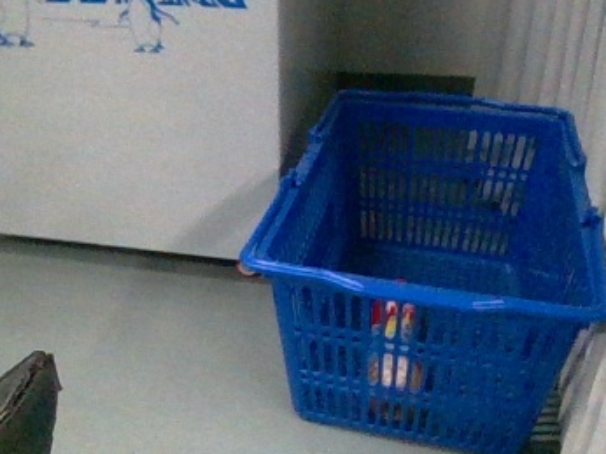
Question: Camera-to-point at (133,18) range, in cm?
Answer: 80.7

Question: What's the length of the vector from the point at (508,328) to the point at (442,326), in cm?
Answer: 6.2

Question: Which is the more faraway one, the point at (498,95) or the point at (384,255)?
Answer: point at (498,95)

Question: Depth reading at the point at (508,328), in cm?
Answer: 64.6

Question: Is the point at (190,37) in front of the point at (442,326), as seen from the camera?
Answer: No.

Question: 120 centimeters — is the point at (386,363) closer than that to the camera?
Answer: Yes.

